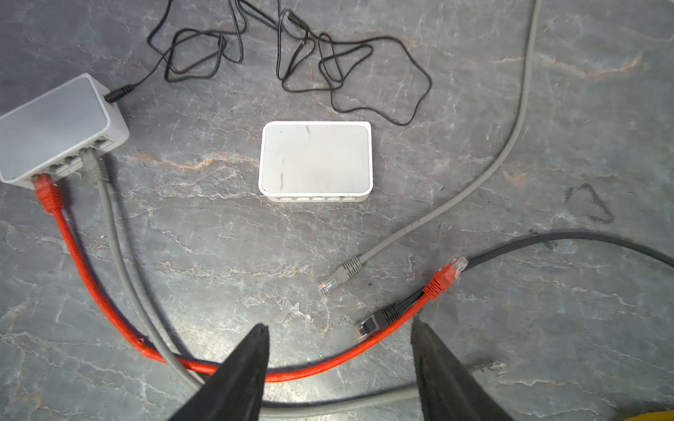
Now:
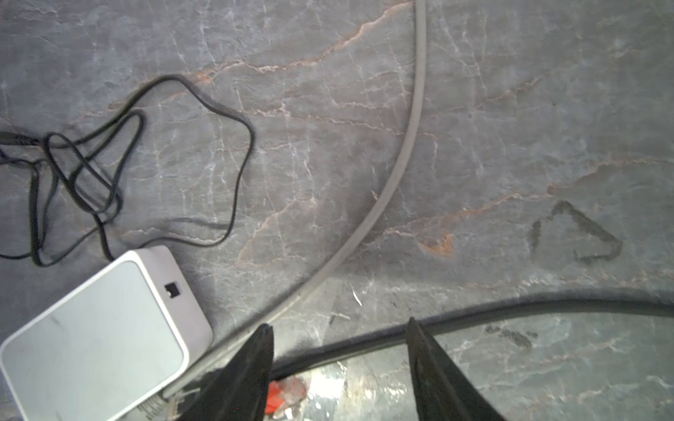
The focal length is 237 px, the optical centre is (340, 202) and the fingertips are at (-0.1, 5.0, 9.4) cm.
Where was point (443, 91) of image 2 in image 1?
[538, 105]
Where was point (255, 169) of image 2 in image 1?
[425, 96]
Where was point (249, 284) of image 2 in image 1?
[401, 150]
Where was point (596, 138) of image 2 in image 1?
[612, 161]
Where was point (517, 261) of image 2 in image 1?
[556, 202]
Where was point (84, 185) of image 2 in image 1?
[326, 64]
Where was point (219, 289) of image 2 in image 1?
[382, 145]
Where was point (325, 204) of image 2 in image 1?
[458, 129]
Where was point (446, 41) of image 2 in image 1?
[546, 84]
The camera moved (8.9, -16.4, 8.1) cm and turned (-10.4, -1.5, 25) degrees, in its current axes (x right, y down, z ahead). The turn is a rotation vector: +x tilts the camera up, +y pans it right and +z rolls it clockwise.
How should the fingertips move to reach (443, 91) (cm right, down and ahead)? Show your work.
In image 1: (538, 105)
Lens distortion: small
Corrected for the turn = (538, 105) rotated by (10.4, 1.5, -25) degrees = (497, -44)
Shift in y = -44 - 91 = -135 px
Pixels from centre = -44 - 202 = -246 px
Depth = (focal length * move down - pixels from centre * move ahead) / shift = (237 * (-16.4) - (-246) * 8.1) / (-135) = (-3886.8 - (-1992.6)) / (-135) = -1894.2 / (-135) = 14.0 cm
Right of the camera ~ 6.1 cm
Down from the camera ~ -6.2 cm
Offset = (right, down, depth) - fingertips = (6.1, -6.2, 14.0) - (-0.1, 5.0, 9.4) = (6.2, -11.2, 4.6) cm
Would the fingertips close on that exact spot? no
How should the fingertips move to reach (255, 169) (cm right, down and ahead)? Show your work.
In image 1: (425, 96)
Lens distortion: small
Corrected for the turn = (425, 96) rotated by (10.4, 1.5, -25) degrees = (373, 7)
Shift in y = 7 - 169 = -162 px
Pixels from centre = 7 - 202 = -195 px
Depth = (focal length * move down - pixels from centre * move ahead) / shift = (237 * (-16.4) - (-195) * 8.1) / (-162) = (-3886.8 - (-1579.5)) / (-162) = -2307.3 / (-162) = 14.2 cm
Right of the camera = (x - centre x) * depth / focal length = (255 - 340) * 14.2 / 237 = -5.1 cm
Down from the camera = (y - centre y) * depth / focal length = (169 - 202) * 14.2 / 237 = -2.0 cm
Offset = (right, down, depth) - fingertips = (-5.1, -2.0, 14.2) - (-0.1, 5.0, 9.4) = (-5.0, -7.0, 4.8) cm
Would the fingertips close on that exact spot? no
